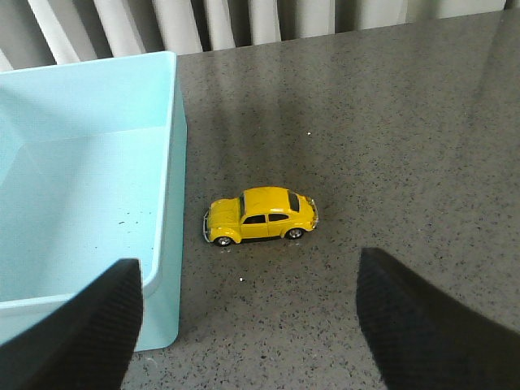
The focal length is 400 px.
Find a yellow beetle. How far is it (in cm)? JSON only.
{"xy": [264, 211], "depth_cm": 36.6}
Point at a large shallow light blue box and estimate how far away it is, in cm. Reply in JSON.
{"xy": [93, 132], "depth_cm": 52.7}
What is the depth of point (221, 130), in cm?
51.8
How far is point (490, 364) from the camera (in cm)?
6.3
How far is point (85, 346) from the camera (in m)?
0.078
